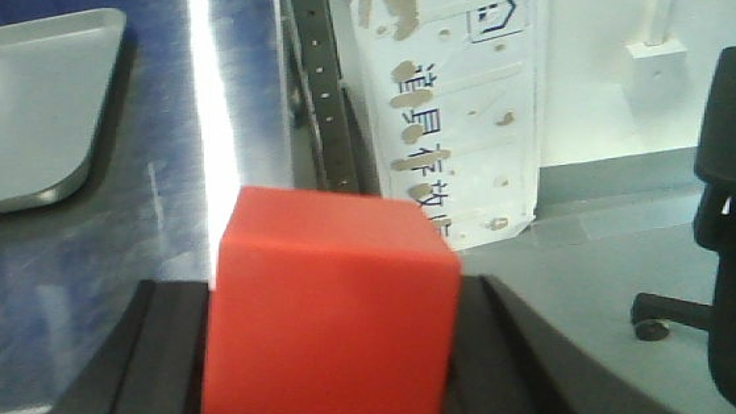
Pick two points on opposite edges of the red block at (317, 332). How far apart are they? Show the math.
Actual size ~ 3.5 cm
Endpoints: (209, 323), (449, 345)
Size in pixels = sqrt((449 - 209)**2 + (345 - 323)**2) = 241 px
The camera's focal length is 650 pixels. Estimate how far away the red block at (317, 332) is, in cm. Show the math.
Depth = focal length * actual size / size in pixels = 650 * 3.5 / 241 = 9.4 cm
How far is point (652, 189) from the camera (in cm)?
137.3
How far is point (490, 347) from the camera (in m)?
0.105
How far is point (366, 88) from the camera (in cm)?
111.2
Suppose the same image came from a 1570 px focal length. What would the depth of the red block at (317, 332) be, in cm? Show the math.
Depth = focal length * actual size / size in pixels = 1570 * 3.5 / 241 = 22.8 cm
